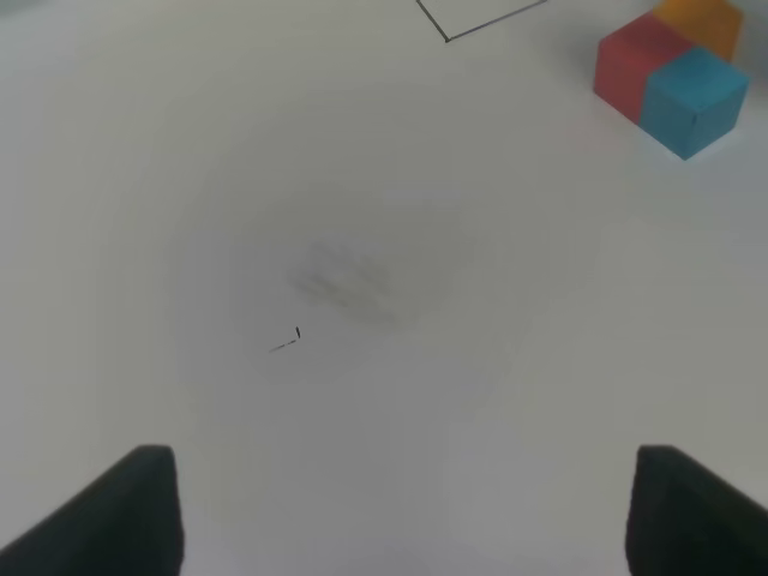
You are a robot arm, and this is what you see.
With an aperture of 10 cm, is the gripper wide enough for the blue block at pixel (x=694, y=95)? Yes.
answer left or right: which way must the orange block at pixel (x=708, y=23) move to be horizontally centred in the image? Left.
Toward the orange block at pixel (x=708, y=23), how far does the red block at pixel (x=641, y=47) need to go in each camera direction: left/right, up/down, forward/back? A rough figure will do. Right: 3 cm, up: 1 cm and back: 0 cm.
